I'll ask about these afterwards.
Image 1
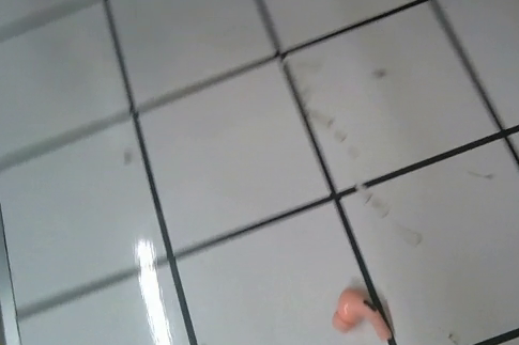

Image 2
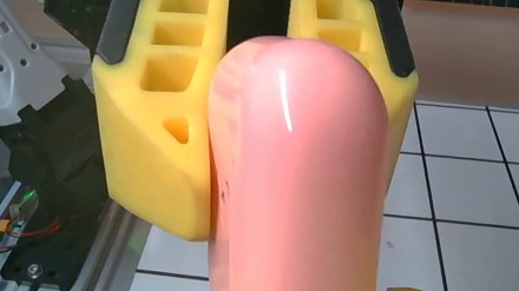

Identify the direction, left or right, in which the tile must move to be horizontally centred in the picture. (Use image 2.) left
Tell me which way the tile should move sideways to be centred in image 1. left
